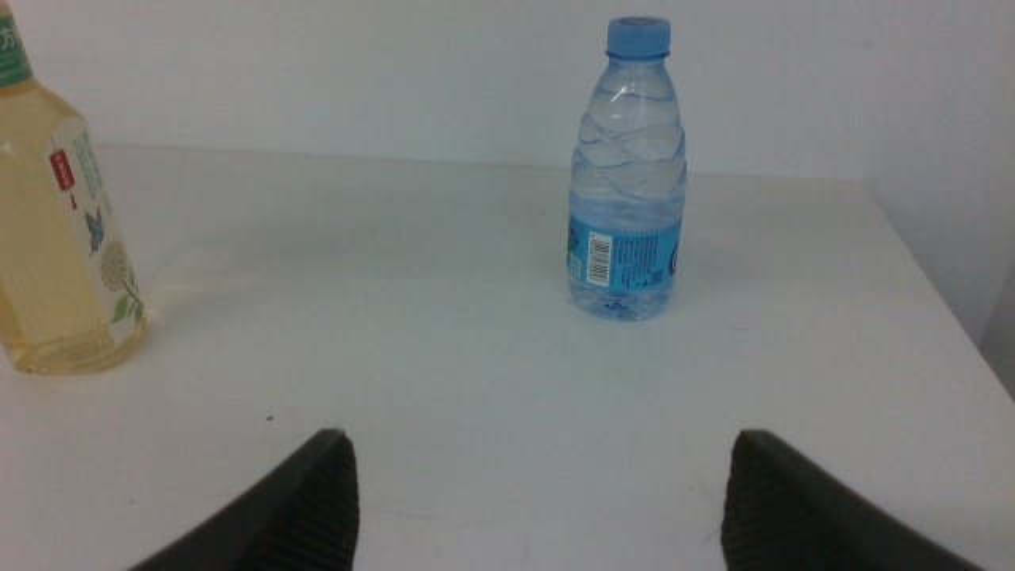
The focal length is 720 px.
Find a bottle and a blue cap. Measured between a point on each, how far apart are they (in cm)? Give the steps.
Bottle: pixel (628, 165), depth ≈ 37.4 cm
Blue cap: pixel (636, 34), depth ≈ 34.7 cm
Offset across the image ≈ 5.9 cm
Depth offset = 37.4 − 34.7 = 2.7 cm
Straight-line distance = √(offset across the image² + depth offset²) = √(5.9² + 2.7²) = 6.5 cm
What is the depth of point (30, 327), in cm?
37.1
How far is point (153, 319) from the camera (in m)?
0.433
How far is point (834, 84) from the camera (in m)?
0.573
